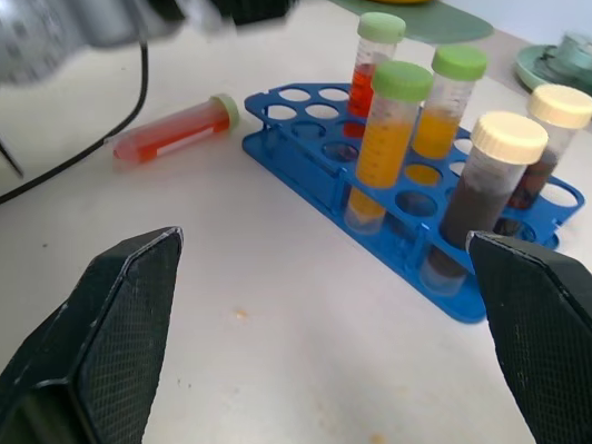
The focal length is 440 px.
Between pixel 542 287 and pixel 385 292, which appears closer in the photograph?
pixel 542 287

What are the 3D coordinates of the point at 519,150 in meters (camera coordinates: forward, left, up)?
(0.204, -0.104, 0.033)

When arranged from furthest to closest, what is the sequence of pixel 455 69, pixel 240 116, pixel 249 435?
pixel 240 116
pixel 455 69
pixel 249 435

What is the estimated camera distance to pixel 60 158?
1.121 ft

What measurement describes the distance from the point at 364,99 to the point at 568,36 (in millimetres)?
382

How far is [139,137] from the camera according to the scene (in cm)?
33.2

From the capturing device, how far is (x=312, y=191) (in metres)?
0.329

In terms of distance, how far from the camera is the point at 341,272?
11.49 inches

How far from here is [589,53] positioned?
46.1cm

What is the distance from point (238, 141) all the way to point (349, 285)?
174 millimetres

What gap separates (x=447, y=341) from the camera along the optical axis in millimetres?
261

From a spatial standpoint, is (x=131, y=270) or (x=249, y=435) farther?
(x=249, y=435)

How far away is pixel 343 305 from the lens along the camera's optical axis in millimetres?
271

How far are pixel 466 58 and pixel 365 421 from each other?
22.5 cm

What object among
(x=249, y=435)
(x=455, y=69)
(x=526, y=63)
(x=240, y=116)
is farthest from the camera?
(x=526, y=63)

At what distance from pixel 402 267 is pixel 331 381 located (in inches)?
3.71

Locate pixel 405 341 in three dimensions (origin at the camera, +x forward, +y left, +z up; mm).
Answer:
(257, -64, -70)

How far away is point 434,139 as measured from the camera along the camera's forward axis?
1.012ft

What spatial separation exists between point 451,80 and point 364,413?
0.207 metres

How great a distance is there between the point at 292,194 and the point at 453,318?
5.83 inches

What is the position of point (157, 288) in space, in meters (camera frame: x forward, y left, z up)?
(0.082, 0.026, -0.013)

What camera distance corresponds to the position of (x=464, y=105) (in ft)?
0.957

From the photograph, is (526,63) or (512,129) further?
(526,63)
